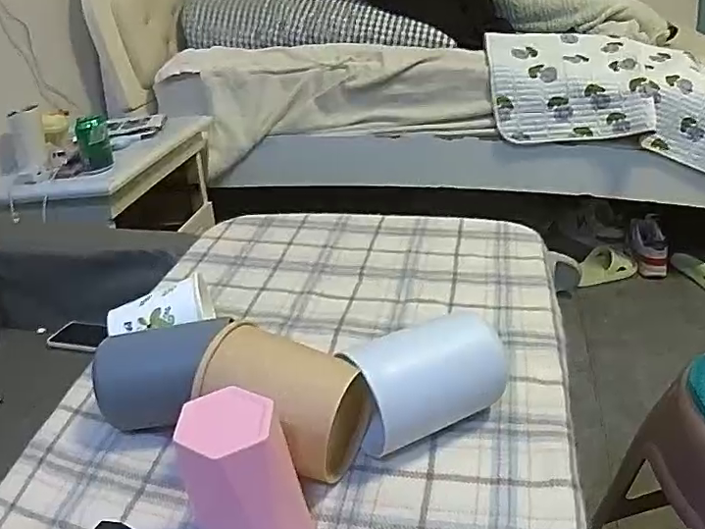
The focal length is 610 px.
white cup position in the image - column 435, row 384
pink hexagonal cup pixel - column 244, row 487
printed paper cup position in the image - column 161, row 310
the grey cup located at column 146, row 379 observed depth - 14.8 in
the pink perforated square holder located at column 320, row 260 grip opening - Pink perforated square holder not visible
